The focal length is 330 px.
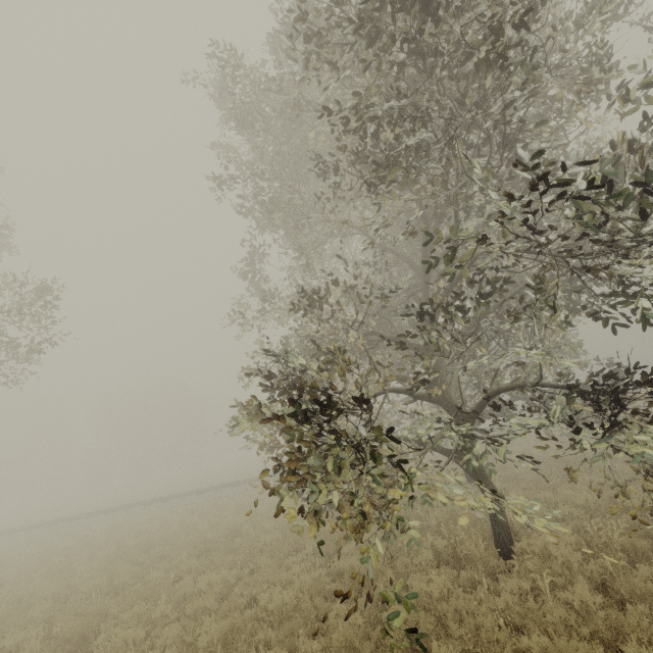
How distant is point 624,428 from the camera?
472 cm

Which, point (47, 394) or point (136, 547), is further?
point (47, 394)

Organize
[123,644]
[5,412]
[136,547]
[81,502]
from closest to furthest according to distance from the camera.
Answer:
[123,644], [136,547], [81,502], [5,412]

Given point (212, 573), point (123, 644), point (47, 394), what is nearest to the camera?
point (123, 644)

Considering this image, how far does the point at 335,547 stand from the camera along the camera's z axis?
9461 mm

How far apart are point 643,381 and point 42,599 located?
1554 centimetres

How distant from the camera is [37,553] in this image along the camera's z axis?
623 inches

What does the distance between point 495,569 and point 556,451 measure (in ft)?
45.0

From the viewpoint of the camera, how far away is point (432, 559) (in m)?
7.40

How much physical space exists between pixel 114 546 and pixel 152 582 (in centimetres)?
620

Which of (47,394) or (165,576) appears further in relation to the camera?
(47,394)

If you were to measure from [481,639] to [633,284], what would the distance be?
5583 millimetres

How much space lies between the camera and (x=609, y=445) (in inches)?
182

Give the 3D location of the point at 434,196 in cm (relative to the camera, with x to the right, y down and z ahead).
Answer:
(191, -231, 579)

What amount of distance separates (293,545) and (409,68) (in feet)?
40.4

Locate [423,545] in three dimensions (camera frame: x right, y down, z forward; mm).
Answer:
(2374, 5331, 7953)

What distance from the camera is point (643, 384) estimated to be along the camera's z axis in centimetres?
461

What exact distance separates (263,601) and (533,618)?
4975mm

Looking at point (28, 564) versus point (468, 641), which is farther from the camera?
point (28, 564)

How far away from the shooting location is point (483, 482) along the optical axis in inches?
303

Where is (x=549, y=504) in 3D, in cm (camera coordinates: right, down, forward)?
(677, 541, 992)

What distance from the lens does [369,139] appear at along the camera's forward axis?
616 cm
